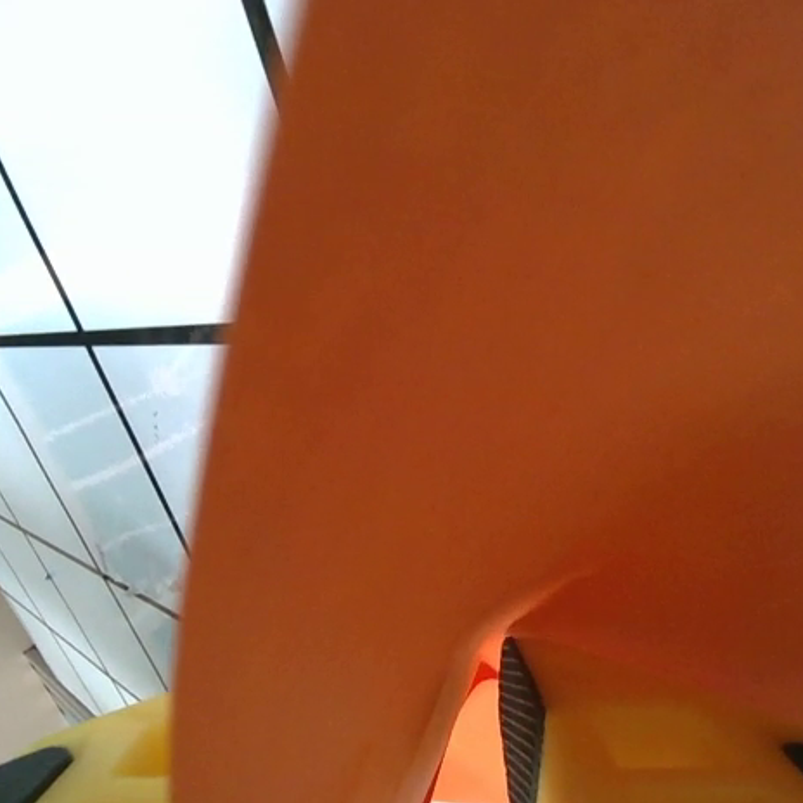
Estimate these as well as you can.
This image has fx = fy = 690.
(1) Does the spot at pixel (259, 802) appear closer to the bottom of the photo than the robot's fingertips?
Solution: yes
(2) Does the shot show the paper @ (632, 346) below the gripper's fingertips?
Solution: no
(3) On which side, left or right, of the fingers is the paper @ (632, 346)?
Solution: right
